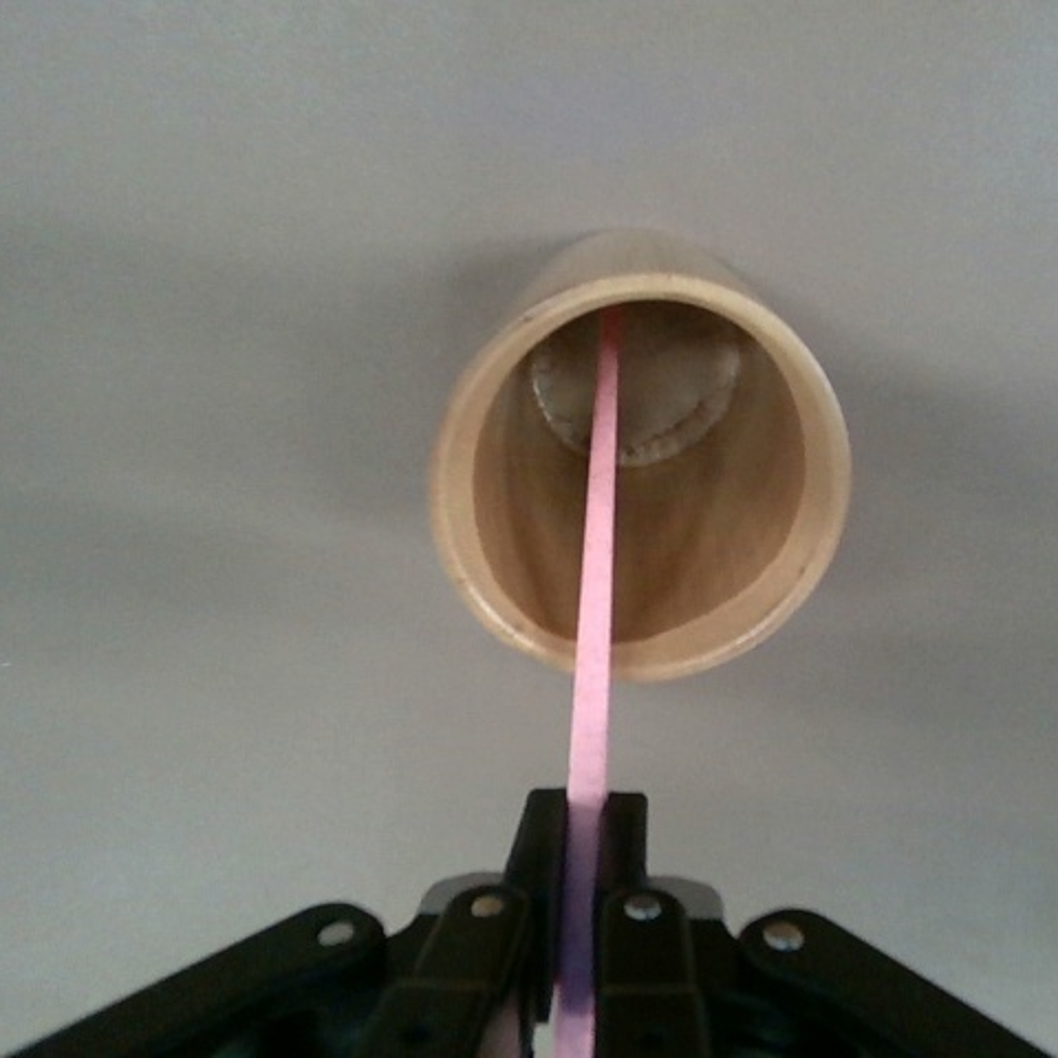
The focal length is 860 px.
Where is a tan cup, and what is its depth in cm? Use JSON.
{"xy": [737, 461], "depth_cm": 22.5}
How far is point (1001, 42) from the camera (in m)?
0.24
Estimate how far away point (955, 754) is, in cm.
34.5
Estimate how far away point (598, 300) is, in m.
0.15
